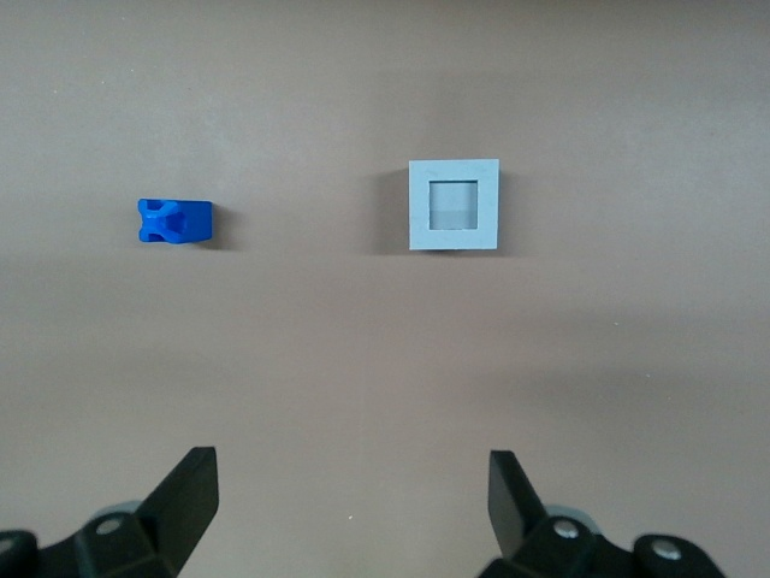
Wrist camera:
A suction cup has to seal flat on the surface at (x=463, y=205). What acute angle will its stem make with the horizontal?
85°
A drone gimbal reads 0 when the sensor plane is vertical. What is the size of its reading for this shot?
81°
